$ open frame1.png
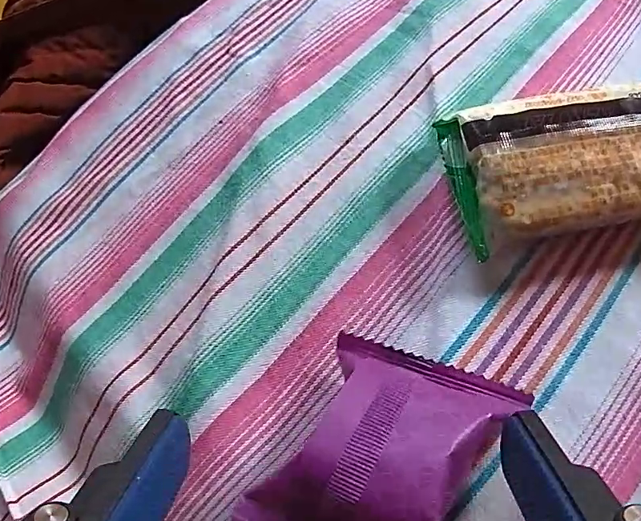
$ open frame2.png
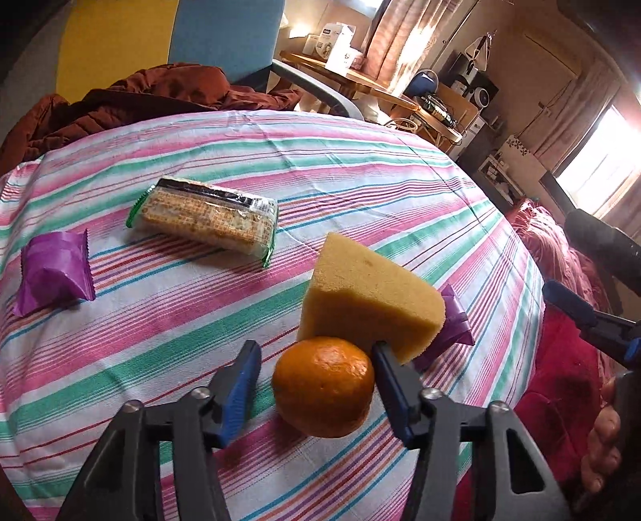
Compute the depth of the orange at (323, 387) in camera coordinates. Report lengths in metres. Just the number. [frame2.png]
0.089
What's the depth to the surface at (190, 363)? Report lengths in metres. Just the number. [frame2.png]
0.111
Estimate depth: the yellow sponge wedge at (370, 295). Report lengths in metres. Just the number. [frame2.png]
0.110
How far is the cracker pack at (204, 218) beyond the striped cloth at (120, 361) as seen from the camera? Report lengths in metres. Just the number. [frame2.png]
0.050
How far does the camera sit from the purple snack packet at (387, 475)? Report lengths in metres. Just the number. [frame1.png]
0.097
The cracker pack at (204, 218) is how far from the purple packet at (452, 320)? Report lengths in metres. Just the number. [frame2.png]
0.184
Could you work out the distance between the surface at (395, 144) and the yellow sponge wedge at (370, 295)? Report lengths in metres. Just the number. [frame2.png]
0.419
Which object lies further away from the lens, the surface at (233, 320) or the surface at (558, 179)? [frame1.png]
surface at (233, 320)
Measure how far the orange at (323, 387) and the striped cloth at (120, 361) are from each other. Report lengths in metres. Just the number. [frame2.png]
0.106
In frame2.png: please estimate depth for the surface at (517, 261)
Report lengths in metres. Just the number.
0.358
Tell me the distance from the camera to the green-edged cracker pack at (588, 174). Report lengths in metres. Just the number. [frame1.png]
0.131
